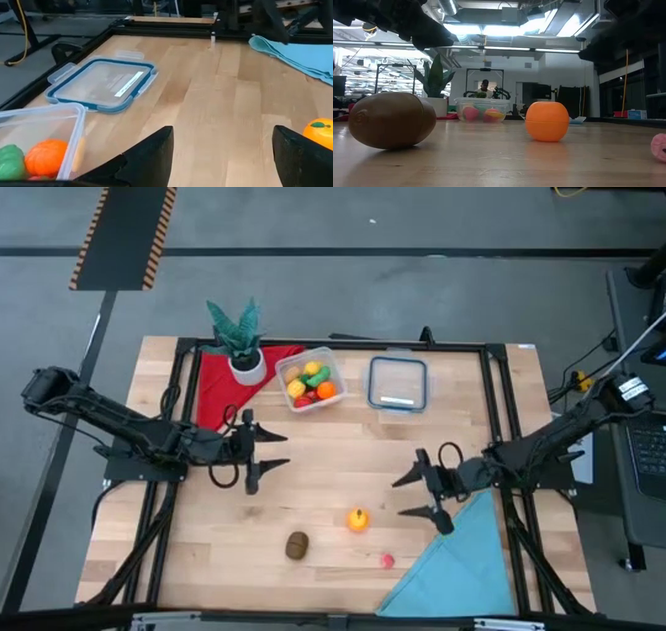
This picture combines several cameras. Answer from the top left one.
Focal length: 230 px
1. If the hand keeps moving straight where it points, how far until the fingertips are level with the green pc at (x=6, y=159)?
0.134 m
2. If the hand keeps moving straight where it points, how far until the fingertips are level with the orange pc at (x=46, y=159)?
0.146 m
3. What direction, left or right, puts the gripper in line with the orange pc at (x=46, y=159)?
left
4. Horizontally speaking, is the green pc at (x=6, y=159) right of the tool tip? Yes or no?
no
